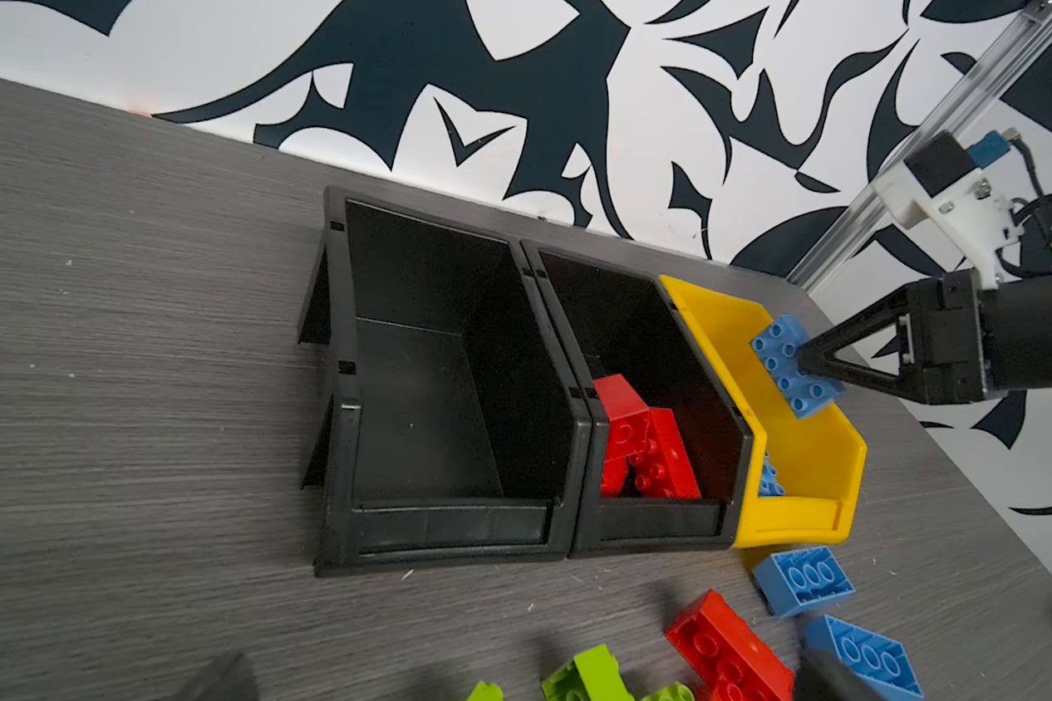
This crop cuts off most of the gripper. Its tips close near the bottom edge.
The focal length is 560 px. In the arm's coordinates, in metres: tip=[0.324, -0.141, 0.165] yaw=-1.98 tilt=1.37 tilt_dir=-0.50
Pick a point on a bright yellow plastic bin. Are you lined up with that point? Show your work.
Bright yellow plastic bin: pixel (816, 448)
Where the gripper would land, going straight down: below the picture
Error right in the picture ≈ 0.290 m
Error up in the picture ≈ 0.243 m
Picture right, in the arm's axes = (cos(yaw), sin(yaw)) = (cos(-1.98), sin(-1.98)) = (-0.398, -0.917)
Picture up, in the arm's axes = (-sin(yaw), cos(yaw)) = (0.917, -0.398)
Move = error right × picture right + error up × picture up = 0.290 × (-0.398, -0.917) + 0.243 × (0.917, -0.398) = (0.107, -0.363) m
Target = tip + move = (0.324, -0.141) + (0.107, -0.363) = (0.431, -0.504) m
Length of the move = √(0.107² + (-0.363)²) = 0.378 m
Lined up (within 0.02 m)? 0.378 ≥ 0.02, so no
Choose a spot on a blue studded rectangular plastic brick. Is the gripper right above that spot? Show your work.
Blue studded rectangular plastic brick: pixel (877, 659)
Where the gripper would land, going straight down: below the picture
Error right in the picture ≈ 0.297 m
Error up in the picture ≈ 0.112 m
Picture right, in the arm's axes = (cos(yaw), sin(yaw)) = (cos(-1.98), sin(-1.98)) = (-0.398, -0.917)
Picture up, in the arm's axes = (-sin(yaw), cos(yaw)) = (0.917, -0.398)
Move = error right × picture right + error up × picture up = 0.297 × (-0.398, -0.917) + 0.112 × (0.917, -0.398) = (-0.016, -0.317) m
Target = tip + move = (0.324, -0.141) + (-0.016, -0.317) = (0.308, -0.458) m
Length of the move = √((-0.016)² + (-0.317)²) = 0.317 m
Lined up (within 0.02 m)? 0.317 ≥ 0.02, so no
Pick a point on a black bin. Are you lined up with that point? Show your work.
Black bin: pixel (456, 424)
Where the gripper would land, going straight down: below the picture
Error right in the picture ≈ 0.030 m
Error up in the picture ≈ 0.206 m
Picture right, in the arm's axes = (cos(yaw), sin(yaw)) = (cos(-1.98), sin(-1.98)) = (-0.398, -0.917)
Picture up, in the arm's axes = (-sin(yaw), cos(yaw)) = (0.917, -0.398)
Move = error right × picture right + error up × picture up = 0.030 × (-0.398, -0.917) + 0.206 × (0.917, -0.398) = (0.177, -0.109) m
Target = tip + move = (0.324, -0.141) + (0.177, -0.109) = (0.501, -0.250) m
Length of the move = √(0.177² + (-0.109)²) = 0.208 m
Lined up (within 0.02 m)? 0.208 ≥ 0.02, so no
